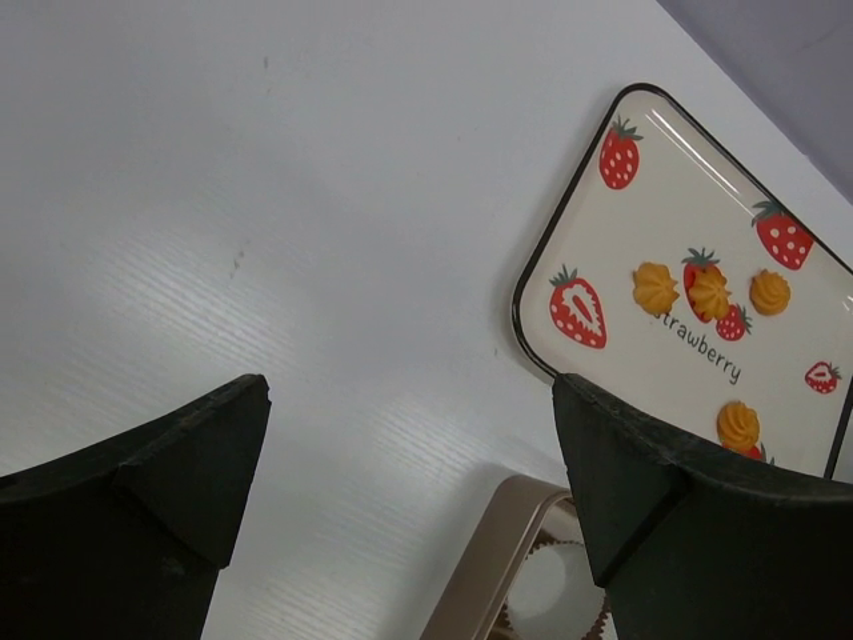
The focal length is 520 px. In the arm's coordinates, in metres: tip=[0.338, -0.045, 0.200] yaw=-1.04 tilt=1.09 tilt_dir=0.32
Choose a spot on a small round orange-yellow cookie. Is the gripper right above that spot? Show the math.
Small round orange-yellow cookie: pixel (656, 294)
Spot straight below the gripper: (309, 398)
Offset right in the picture ≈ 0.271 m
Offset up in the picture ≈ 0.084 m
Picture right, in the arm's axes = (cos(yaw), sin(yaw)) = (cos(-1.04), sin(-1.04)) = (0.506, -0.862)
Picture up, in the arm's axes = (-sin(yaw), cos(yaw)) = (0.862, 0.506)
Move = offset right × picture right + offset up × picture up = 0.271 × (0.506, -0.862) + 0.084 × (0.862, 0.506) = (0.210, -0.191) m
New position = tip + move = (0.338, -0.045) + (0.210, -0.191) = (0.548, -0.236) m
Length of the move = √(0.210² + (-0.191)²) = 0.284 m
Lined up (within 0.02 m)? 0.284 ≥ 0.02, so no
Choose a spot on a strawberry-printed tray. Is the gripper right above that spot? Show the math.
Strawberry-printed tray: pixel (739, 359)
Spot straight below the gripper: (309, 398)
Offset right in the picture ≈ 0.365 m
Offset up in the picture ≈ 0.035 m
Picture right, in the arm's axes = (cos(yaw), sin(yaw)) = (cos(-1.04), sin(-1.04)) = (0.506, -0.862)
Picture up, in the arm's axes = (-sin(yaw), cos(yaw)) = (0.862, 0.506)
Move = offset right × picture right + offset up × picture up = 0.365 × (0.506, -0.862) + 0.035 × (0.862, 0.506) = (0.215, -0.297) m
New position = tip + move = (0.338, -0.045) + (0.215, -0.297) = (0.553, -0.342) m
Length of the move = √(0.215² + (-0.297)²) = 0.367 m
Lined up (within 0.02 m)? 0.367 ≥ 0.02, so no
